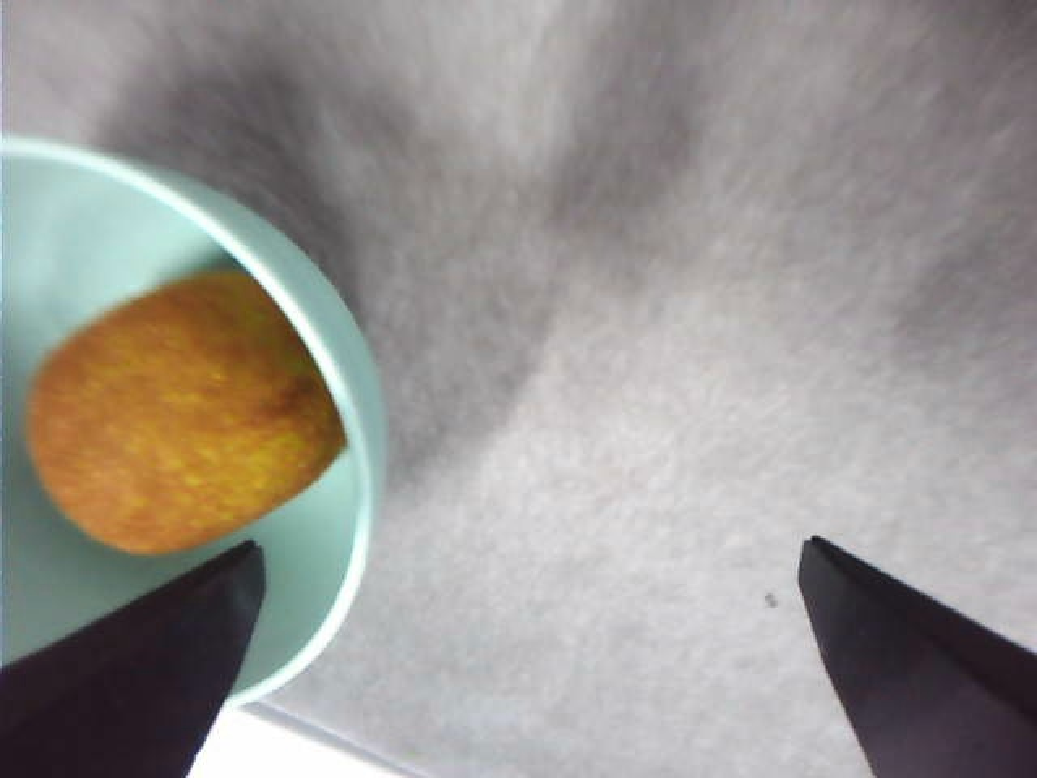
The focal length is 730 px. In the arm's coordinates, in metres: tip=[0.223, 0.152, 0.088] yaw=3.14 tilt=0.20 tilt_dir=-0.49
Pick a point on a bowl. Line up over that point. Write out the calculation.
Bowl: at (102, 227)
Going straight down, the gripper lands at: (579, 436)
Error right in the image ≈ -0.108 m
Error up in the image ≈ 0.050 m
Image right, in the arm's axes = (cos(yaw), sin(yaw)) = (cos(3.14), sin(3.14)) = (-1.000, 0.002)
Image up, in the arm's axes = (-sin(yaw), cos(yaw)) = (-0.002, -1.000)
Move = error right × image right + error up × image up = -0.108 × (-1.000, 0.002) + 0.050 × (-0.002, -1.000) = (0.108, -0.050) m
Target = tip + move = (0.223, 0.152) + (0.108, -0.050) = (0.331, 0.102) m
Length of the move = √(0.108² + (-0.050)²) = 0.119 m
Lined up before moving (within 0.02 m)? 0.119 ≥ 0.02, so no
